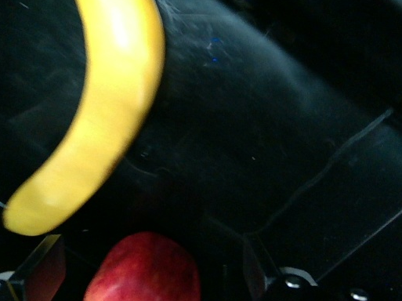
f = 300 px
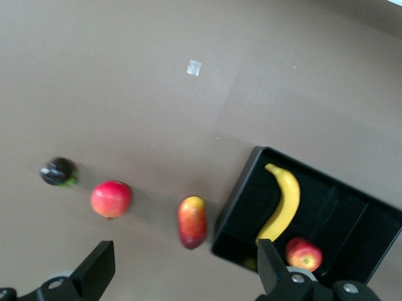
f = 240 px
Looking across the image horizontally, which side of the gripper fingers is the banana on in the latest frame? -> Right
